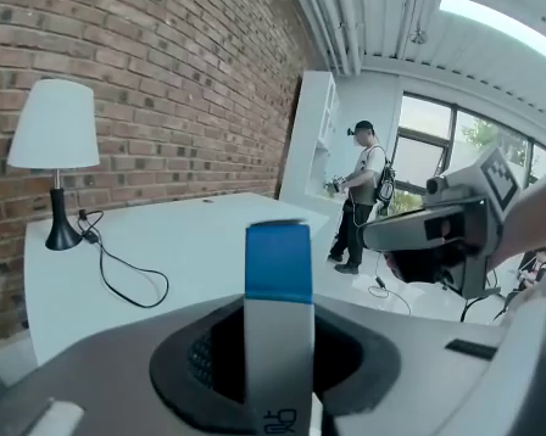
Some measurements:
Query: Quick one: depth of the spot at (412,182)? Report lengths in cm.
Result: 245.6
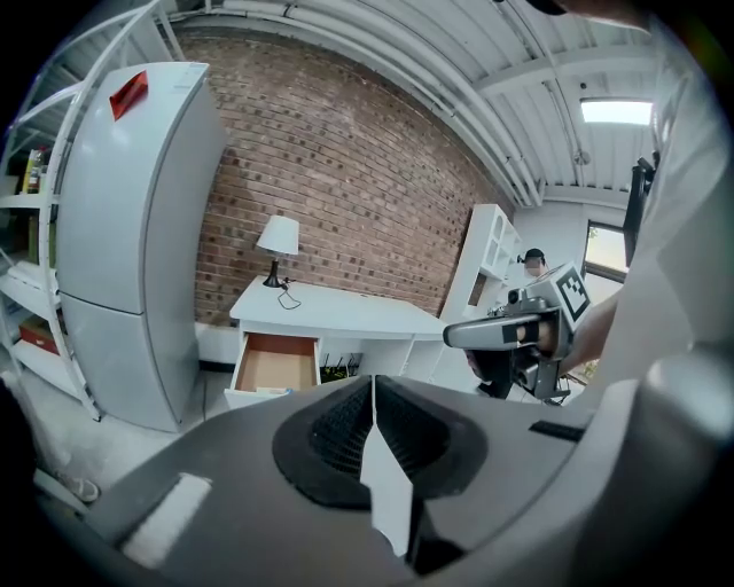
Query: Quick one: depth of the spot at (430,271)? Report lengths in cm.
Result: 165.0
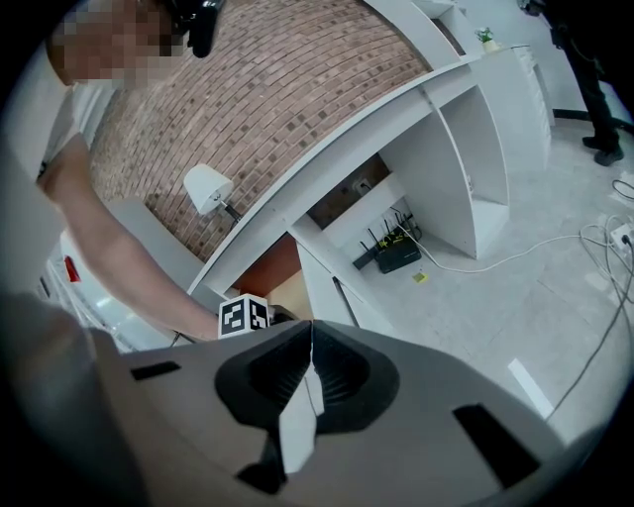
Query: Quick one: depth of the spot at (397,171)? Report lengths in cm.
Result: 65.9
